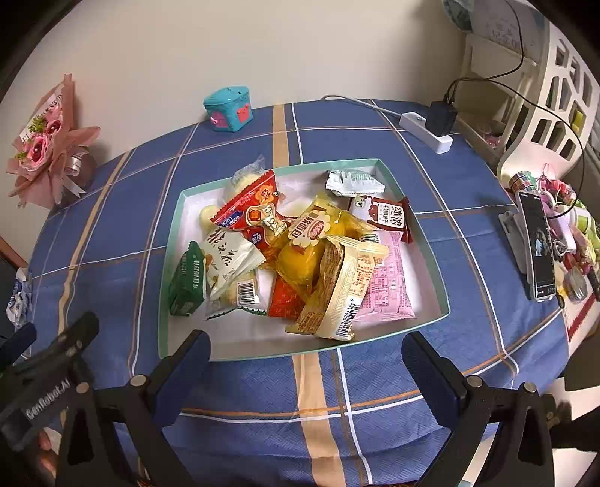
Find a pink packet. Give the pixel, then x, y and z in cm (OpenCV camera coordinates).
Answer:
(390,285), at (7.8, 2.0, 19.7)

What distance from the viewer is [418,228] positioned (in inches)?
9.29

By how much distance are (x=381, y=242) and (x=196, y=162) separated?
35.3 centimetres

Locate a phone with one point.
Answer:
(536, 243)

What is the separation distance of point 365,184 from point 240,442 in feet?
1.00

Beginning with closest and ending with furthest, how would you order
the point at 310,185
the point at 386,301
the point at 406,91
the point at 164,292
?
the point at 386,301 → the point at 164,292 → the point at 310,185 → the point at 406,91

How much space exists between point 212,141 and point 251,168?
229mm

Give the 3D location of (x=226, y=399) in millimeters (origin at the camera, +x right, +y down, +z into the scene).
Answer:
(-75, 132, 187)

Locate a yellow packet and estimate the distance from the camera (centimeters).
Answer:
(307, 247), 19.5 centimeters

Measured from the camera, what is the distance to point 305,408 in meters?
0.18

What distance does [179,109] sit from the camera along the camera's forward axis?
1.352 ft

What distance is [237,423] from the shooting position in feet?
0.57

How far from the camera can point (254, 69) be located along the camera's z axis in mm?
372

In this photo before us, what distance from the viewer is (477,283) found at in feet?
0.75

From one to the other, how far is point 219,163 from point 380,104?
407mm

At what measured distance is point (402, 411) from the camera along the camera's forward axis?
0.17 meters

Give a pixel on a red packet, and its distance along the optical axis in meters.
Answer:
[251,213], 0.202 meters

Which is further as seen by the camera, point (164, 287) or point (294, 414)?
point (164, 287)

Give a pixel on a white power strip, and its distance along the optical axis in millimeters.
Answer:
(425,134), 347 millimeters

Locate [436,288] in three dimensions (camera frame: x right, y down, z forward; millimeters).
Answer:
(137, 26, 210)

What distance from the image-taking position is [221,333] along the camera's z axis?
0.22 metres

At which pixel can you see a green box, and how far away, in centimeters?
(186,280), 18.5 centimeters

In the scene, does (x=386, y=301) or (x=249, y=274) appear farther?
(x=249, y=274)
